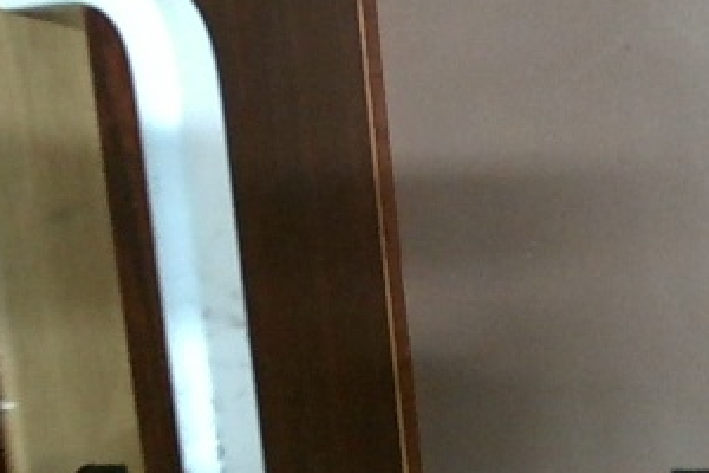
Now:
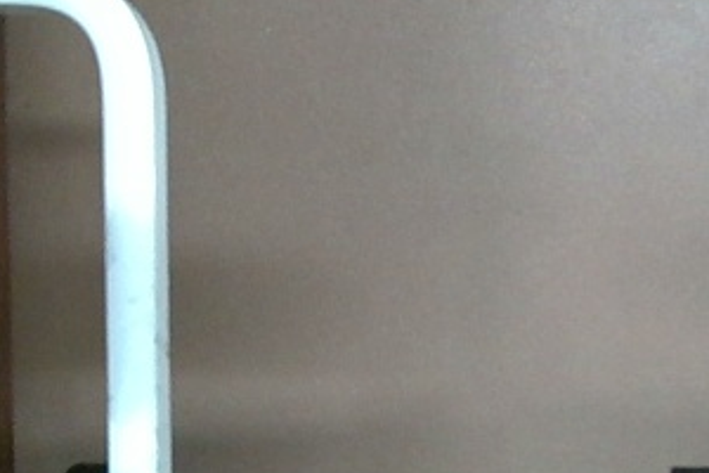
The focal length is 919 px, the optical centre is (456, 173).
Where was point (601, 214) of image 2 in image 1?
out of view
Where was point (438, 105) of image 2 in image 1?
out of view
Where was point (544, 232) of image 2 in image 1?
out of view
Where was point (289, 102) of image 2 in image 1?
out of view
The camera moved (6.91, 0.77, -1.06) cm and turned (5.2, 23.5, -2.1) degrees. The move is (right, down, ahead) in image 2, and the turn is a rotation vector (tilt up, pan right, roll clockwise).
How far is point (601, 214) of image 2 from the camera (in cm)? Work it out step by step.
Match in image 1: out of view, so can't triangulate
Depth by eye ~ 29.0 cm
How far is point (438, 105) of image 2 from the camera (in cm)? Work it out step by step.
Match in image 1: out of view, so can't triangulate
Depth by eye ~ 28.6 cm
